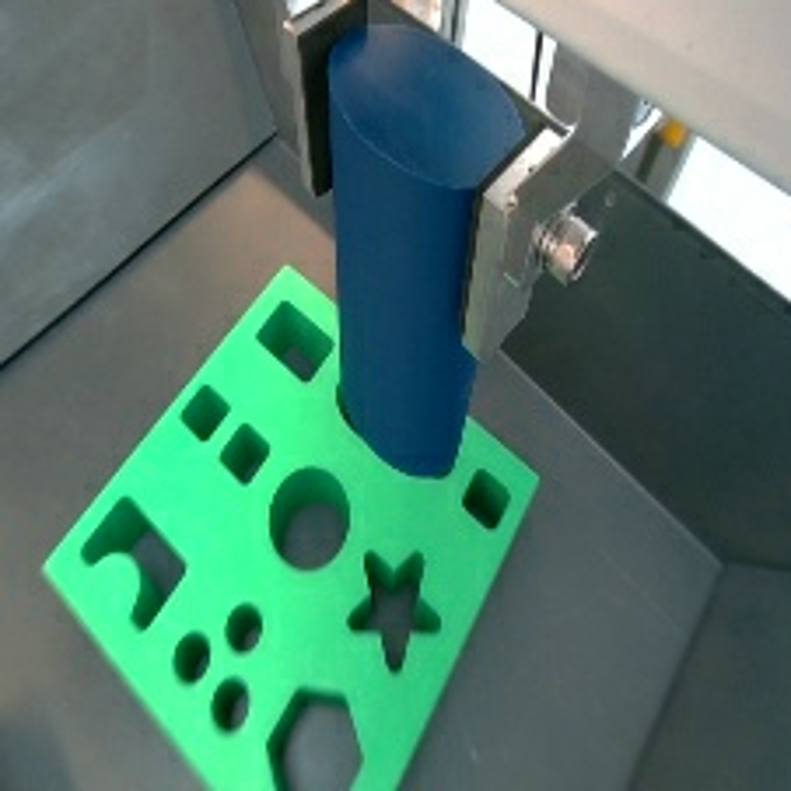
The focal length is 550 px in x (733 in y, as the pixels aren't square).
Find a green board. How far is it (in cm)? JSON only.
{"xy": [253, 572], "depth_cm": 33.9}
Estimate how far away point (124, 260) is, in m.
0.49
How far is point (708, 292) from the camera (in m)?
0.34
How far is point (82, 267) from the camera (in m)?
0.47
